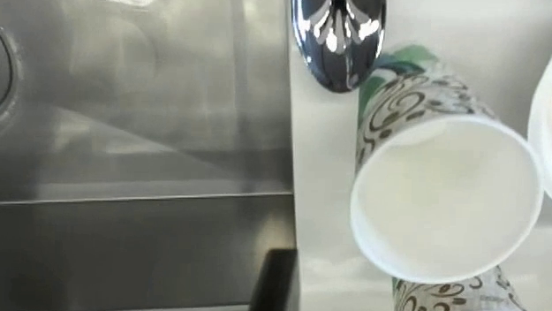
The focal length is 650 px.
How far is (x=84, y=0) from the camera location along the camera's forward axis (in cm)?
53.4

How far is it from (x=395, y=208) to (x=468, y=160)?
0.042m

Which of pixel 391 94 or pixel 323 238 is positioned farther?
pixel 323 238

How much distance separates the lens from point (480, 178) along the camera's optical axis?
0.300m

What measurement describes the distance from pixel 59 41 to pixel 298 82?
0.847 ft

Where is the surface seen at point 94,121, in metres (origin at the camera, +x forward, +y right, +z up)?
(0.587, -0.155, 0.028)

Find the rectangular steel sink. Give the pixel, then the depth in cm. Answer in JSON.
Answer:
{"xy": [153, 125], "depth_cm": 58.9}

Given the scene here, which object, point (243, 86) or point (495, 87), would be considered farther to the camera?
point (243, 86)

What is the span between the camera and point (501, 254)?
0.971 ft

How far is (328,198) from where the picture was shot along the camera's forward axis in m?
0.420

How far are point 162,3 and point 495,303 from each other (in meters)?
0.349

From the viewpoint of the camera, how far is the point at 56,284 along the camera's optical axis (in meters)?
0.532

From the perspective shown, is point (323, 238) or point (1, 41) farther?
point (1, 41)

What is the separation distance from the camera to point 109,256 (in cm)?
56.2

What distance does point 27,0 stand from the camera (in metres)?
0.535

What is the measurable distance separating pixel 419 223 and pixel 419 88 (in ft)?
0.216

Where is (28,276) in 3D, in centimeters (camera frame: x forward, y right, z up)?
(54.3, -19.8, -9.9)

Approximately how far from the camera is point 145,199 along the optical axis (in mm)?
625

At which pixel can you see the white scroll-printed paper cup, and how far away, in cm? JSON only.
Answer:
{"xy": [445, 184], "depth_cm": 31.1}
